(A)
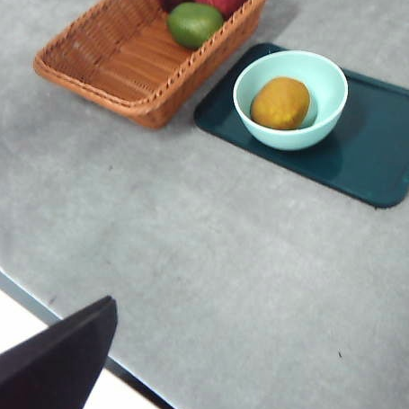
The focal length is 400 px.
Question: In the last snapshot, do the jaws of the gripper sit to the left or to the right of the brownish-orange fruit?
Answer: left

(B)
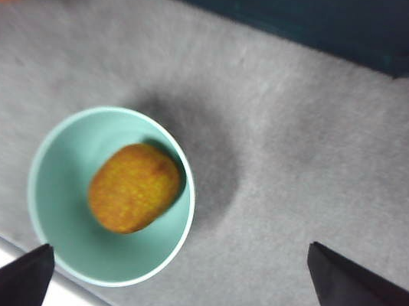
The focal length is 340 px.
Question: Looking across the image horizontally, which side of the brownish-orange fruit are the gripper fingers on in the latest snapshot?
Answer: right

